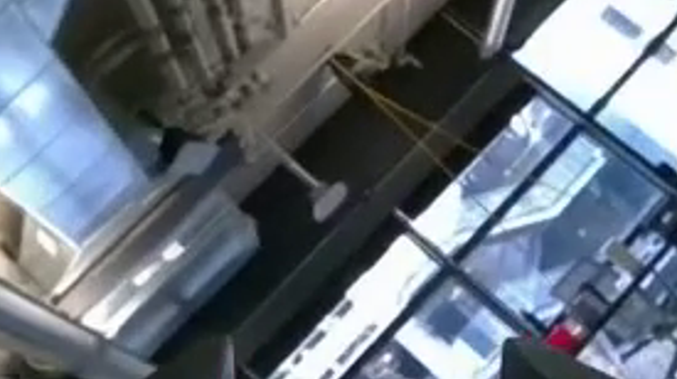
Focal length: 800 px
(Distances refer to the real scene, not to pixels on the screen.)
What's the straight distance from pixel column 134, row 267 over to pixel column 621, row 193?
The distance is about 275 cm.

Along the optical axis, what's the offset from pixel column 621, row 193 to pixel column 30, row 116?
Close to -195 cm.

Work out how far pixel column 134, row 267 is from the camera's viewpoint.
Close to 415 cm.

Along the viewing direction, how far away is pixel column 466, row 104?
Close to 495 cm.

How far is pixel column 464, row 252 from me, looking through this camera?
466 cm, roughly.

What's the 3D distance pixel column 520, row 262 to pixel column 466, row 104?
About 103 cm.

